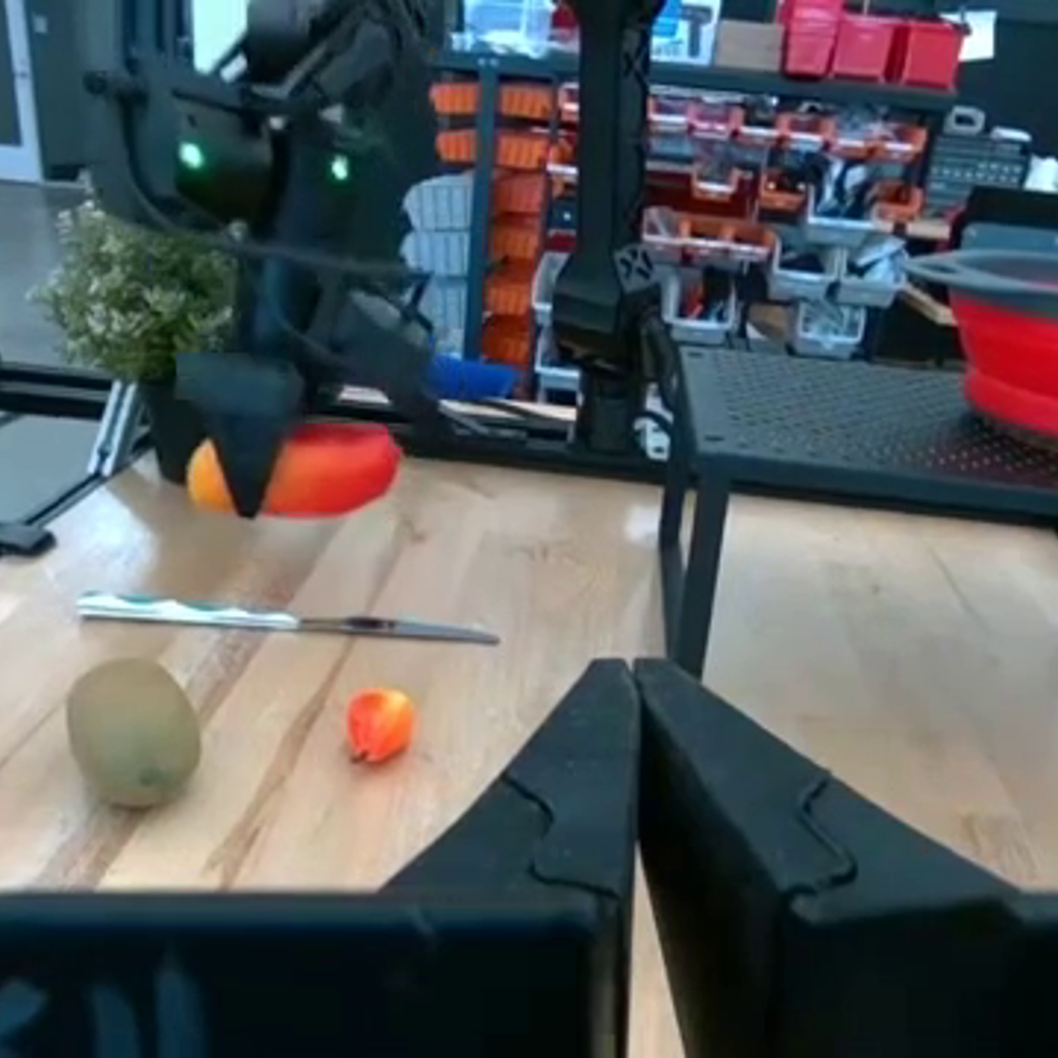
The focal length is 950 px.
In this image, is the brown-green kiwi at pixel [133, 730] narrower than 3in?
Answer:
Yes
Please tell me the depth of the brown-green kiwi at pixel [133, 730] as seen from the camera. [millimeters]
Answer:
371mm
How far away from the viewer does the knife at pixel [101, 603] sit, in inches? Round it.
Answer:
20in
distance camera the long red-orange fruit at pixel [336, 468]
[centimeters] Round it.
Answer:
52cm
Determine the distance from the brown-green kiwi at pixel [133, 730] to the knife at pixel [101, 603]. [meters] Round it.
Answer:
0.17m
